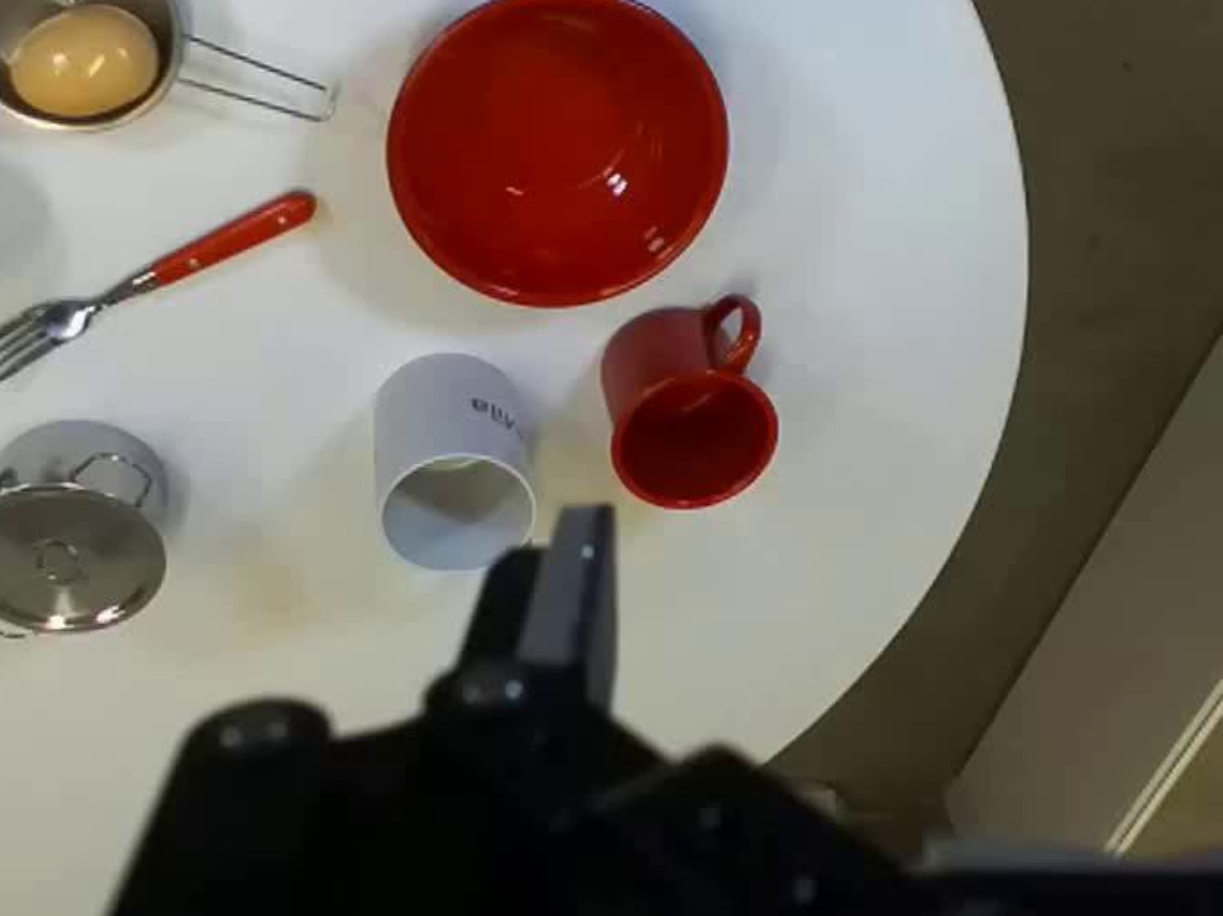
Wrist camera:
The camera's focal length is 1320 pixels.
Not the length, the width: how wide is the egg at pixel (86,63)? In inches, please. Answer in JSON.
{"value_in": 2}
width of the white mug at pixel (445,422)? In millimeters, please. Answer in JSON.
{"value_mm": 80}
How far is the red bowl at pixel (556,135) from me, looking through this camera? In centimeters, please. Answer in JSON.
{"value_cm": 66}
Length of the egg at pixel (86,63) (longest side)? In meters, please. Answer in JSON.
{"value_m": 0.07}
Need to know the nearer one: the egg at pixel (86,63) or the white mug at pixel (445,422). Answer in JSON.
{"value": "egg"}
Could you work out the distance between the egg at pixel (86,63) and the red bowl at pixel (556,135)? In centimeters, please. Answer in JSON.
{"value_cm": 21}
